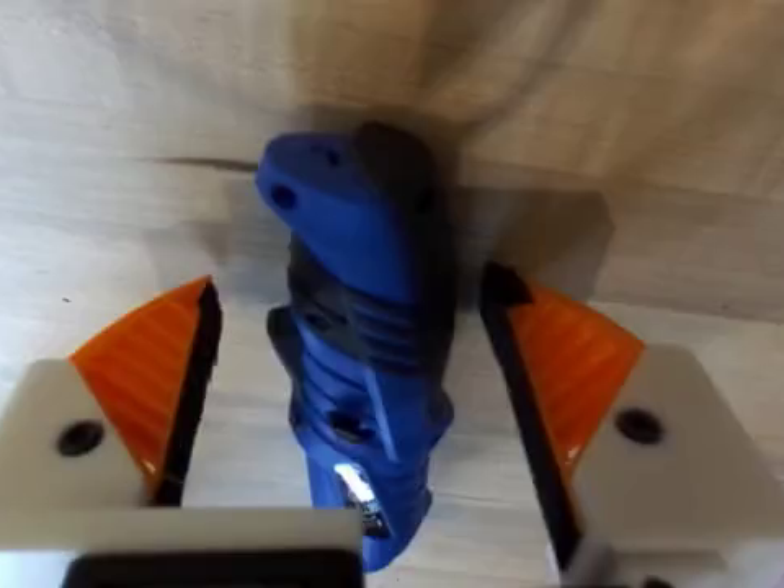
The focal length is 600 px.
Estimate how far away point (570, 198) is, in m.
0.19
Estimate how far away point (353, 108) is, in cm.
17.1
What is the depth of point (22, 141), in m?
0.19
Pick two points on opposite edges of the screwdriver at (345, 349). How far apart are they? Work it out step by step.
Physical size ~ 5.9 cm
Opposite edges: (278, 355), (451, 341)
Size in pixels = sqrt((451 - 278)**2 + (355 - 341)**2) = 174 px
